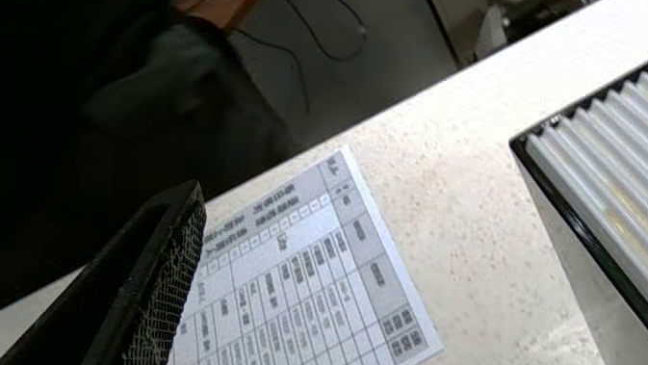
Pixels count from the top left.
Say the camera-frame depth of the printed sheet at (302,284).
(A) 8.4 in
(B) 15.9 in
B

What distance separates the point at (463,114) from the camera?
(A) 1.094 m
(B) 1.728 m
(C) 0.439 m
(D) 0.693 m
C

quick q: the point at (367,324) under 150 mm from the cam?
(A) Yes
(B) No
B

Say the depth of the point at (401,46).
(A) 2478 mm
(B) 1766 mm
B

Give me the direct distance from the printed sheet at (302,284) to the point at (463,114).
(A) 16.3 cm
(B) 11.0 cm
A

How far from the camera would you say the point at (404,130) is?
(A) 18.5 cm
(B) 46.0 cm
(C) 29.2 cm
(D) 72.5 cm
B

